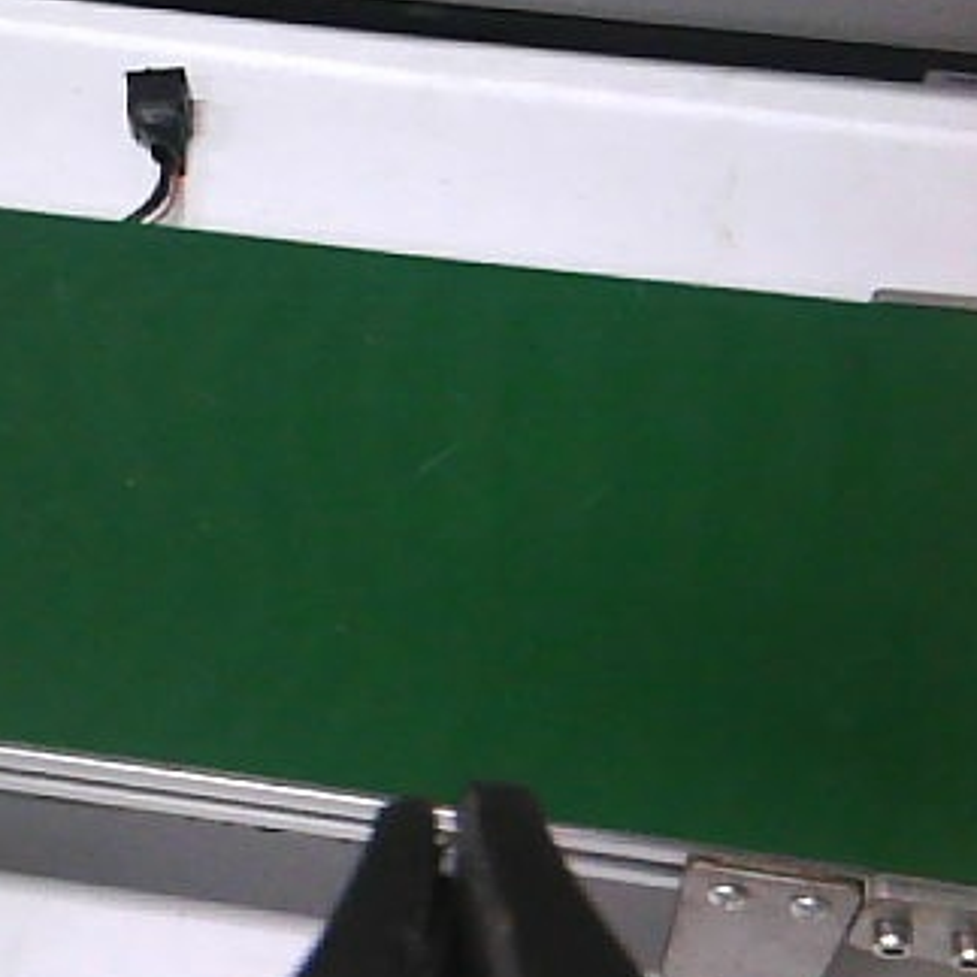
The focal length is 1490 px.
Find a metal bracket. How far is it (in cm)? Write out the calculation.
Position in the image: (754, 933)
Edges: (676, 917), (843, 944)
Apparent span = √((843 − 676)² + (944 − 917)²) = 169 px
Real span ≈ 3.3 cm
Depth = focal length × real span ÷ apparent span = 1490 × 3.3 ÷ 169 = 29.1 cm
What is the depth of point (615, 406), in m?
0.35
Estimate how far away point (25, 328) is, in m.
0.37
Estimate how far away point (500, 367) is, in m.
0.35
